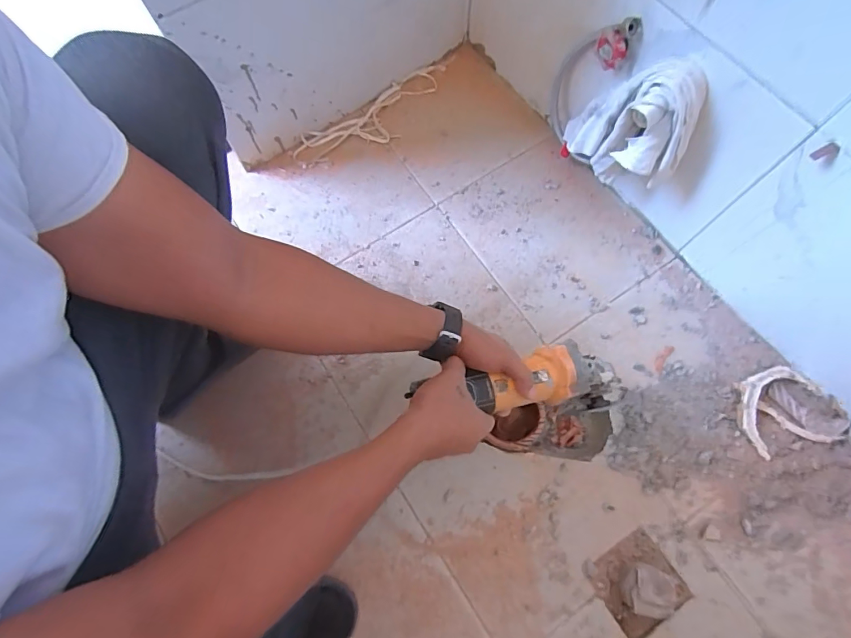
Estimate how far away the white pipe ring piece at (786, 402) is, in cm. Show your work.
Edges: (752, 445), (846, 419)
True span ≈ 13.6 cm
Span in pixels = √((846 − 752)² + (445 − 419)²) = 98 px
Focal length ≈ 450 px
Distance from the camera = focal length × true span ÷ span in pixels = 450 × 13.6 ÷ 98 = 62.4 cm
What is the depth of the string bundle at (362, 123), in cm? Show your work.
Edges: (291, 155), (446, 65)
True span ≈ 32.1 cm
Span in pixels = √((446 − 291)² + (155 − 65)²) = 179 px
Distance from the camera = focal length × true span ÷ span in pixels = 450 × 32.1 ÷ 179 = 80.7 cm
